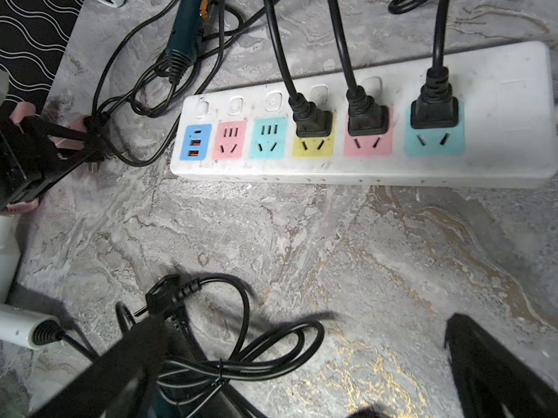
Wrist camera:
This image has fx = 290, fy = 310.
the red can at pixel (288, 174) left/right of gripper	no red can in this image
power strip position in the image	(491, 128)
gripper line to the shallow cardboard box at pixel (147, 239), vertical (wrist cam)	not visible
